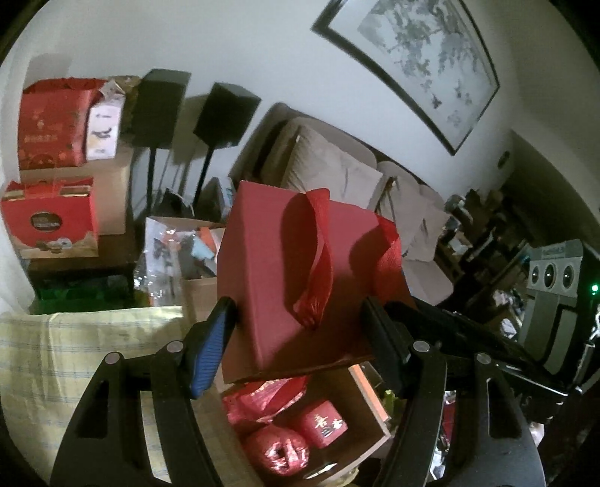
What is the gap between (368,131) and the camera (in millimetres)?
1191

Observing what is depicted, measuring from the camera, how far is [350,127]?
1.134 meters

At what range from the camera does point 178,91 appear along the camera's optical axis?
46.8 centimetres

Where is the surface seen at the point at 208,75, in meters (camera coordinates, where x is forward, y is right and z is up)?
(0.691, -0.350, 0.654)

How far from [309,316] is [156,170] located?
1090 millimetres

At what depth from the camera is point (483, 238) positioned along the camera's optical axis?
9.344ft

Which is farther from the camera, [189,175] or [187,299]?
[189,175]

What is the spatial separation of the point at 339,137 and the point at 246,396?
41.91 inches

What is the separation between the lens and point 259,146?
99.3 centimetres

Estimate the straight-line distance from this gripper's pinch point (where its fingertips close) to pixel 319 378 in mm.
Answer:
386

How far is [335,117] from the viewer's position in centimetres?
106.0

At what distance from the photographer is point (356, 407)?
0.337m

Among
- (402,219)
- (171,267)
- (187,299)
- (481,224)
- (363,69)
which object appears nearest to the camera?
(187,299)

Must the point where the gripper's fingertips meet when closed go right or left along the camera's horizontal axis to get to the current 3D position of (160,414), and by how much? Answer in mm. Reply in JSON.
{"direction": "left", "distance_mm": 37}

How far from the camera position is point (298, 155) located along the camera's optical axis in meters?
0.887

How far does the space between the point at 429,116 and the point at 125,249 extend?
183.4cm

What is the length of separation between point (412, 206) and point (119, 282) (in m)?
1.676

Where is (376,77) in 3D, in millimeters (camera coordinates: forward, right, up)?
(937, 412, 861)

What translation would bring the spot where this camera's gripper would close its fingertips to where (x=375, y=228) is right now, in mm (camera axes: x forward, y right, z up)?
(34, 58, 45)

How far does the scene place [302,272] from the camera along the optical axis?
4.63 inches

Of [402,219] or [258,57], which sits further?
[402,219]

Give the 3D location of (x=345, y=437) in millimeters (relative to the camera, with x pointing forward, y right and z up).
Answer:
(336, 97, -395)

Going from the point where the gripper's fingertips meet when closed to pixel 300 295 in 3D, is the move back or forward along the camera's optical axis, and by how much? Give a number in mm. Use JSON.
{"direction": "back", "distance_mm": 20}

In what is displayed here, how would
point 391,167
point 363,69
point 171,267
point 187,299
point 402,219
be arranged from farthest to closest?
point 402,219
point 391,167
point 363,69
point 171,267
point 187,299

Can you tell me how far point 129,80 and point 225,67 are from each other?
38.6 cm

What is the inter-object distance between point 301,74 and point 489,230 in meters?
3.630

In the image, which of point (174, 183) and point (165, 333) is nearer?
point (165, 333)
